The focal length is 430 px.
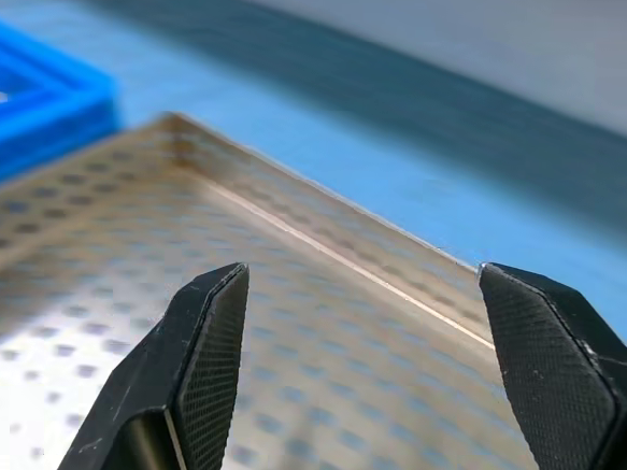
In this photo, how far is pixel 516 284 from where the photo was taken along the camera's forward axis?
0.086 m

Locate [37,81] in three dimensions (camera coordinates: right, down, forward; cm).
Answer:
(-17.2, -9.6, 26.1)

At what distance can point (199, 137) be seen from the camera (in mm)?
259

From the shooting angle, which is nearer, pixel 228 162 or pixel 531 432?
pixel 531 432

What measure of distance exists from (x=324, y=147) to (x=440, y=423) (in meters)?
0.200

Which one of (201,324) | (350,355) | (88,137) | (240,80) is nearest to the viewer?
(201,324)

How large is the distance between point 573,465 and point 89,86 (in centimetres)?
26.8

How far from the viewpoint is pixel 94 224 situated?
0.232 m

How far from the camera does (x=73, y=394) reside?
0.170 metres

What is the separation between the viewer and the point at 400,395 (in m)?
0.184

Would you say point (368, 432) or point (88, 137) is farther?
point (88, 137)

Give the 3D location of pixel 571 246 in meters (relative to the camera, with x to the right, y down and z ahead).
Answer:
(0.159, 0.007, 0.260)

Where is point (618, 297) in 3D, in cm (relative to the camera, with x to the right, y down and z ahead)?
(17.0, 3.5, 23.5)

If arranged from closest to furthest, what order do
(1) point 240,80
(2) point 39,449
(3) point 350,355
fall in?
(2) point 39,449, (3) point 350,355, (1) point 240,80

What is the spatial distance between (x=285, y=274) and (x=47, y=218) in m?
0.122

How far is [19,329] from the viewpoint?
18.7 centimetres

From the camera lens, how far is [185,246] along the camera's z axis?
0.231 m

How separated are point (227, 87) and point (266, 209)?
164 mm

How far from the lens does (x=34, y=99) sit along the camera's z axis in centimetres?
23.5

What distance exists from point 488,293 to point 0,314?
20.5 centimetres

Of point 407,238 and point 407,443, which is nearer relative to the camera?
point 407,443

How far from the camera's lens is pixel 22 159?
21.8cm

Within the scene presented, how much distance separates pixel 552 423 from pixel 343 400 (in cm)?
11.8
